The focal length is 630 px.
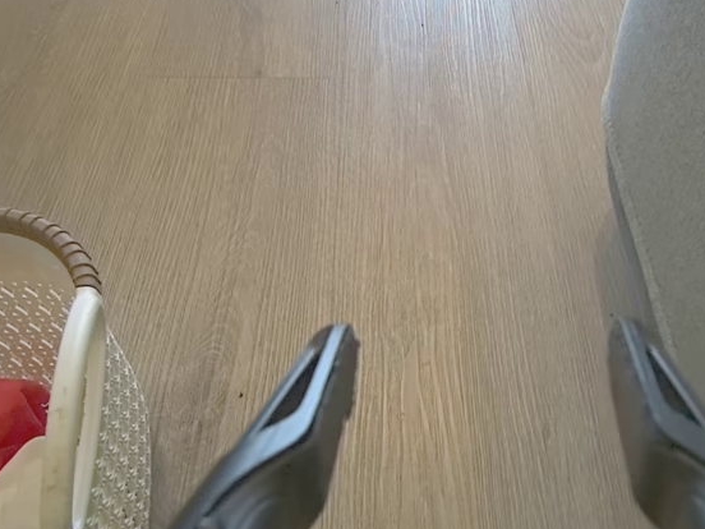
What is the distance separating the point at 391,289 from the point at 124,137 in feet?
0.95

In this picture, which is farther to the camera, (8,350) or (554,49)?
(554,49)

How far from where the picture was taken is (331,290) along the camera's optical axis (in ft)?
1.56

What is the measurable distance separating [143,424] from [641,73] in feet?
1.10

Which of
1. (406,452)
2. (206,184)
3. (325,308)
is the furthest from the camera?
(206,184)

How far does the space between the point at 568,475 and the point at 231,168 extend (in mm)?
364

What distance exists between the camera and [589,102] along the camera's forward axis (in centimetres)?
55.5

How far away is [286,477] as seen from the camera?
85mm

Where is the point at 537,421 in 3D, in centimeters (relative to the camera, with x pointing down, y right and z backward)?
(10.1, 11.8, -39.8)

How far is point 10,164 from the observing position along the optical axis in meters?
0.59

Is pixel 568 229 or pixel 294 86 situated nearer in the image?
pixel 568 229

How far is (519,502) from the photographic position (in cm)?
37.2

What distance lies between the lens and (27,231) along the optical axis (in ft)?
1.11

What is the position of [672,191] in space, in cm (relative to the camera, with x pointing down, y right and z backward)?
(-3.4, 14.9, -27.6)

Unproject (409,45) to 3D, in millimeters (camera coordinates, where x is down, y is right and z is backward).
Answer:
(-221, 56, -630)

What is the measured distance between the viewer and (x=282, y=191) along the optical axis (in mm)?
538

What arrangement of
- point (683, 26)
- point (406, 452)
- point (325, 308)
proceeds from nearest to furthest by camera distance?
point (683, 26) < point (406, 452) < point (325, 308)

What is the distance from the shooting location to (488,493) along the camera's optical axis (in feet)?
1.24

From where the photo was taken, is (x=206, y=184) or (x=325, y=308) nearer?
(x=325, y=308)

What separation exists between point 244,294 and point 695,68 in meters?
0.34

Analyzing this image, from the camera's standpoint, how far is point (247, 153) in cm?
56.7

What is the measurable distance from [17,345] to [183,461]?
0.12 metres

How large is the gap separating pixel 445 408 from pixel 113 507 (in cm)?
19.6
